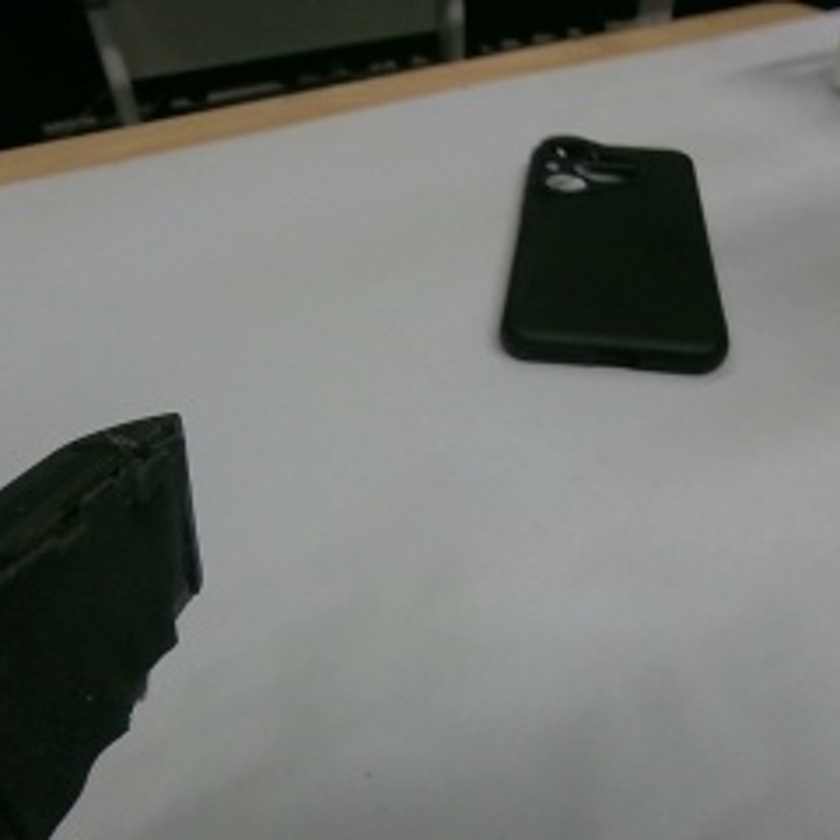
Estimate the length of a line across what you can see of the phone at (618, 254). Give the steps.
Real size ≈ 7.6 cm
Opposite edges: (514, 246), (713, 262)
Apparent size = √((713 - 514)² + (262 - 246)²) = 200 px
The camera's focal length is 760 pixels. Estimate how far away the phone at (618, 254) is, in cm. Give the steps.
Depth = focal length · real size / apparent size = 760 · 7.6 / 200 = 28.9 cm
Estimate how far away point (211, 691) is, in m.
0.168
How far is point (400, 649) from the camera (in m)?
0.177
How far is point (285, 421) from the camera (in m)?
0.233
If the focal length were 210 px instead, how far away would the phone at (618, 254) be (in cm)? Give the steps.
Depth = focal length · real size / apparent size = 210 · 7.6 / 200 = 8.0 cm
